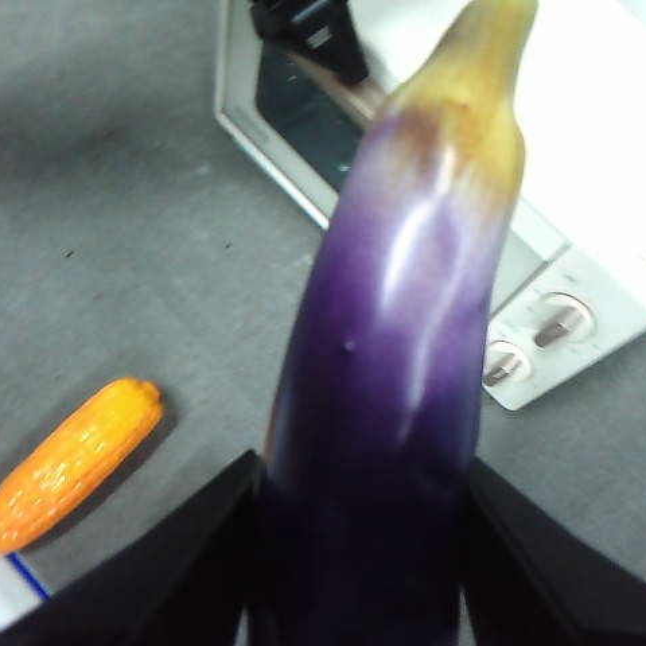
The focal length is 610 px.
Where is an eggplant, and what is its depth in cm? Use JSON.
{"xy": [403, 337], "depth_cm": 8.7}
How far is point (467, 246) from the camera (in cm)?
9.2
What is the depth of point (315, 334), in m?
0.091
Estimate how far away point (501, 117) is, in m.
0.097
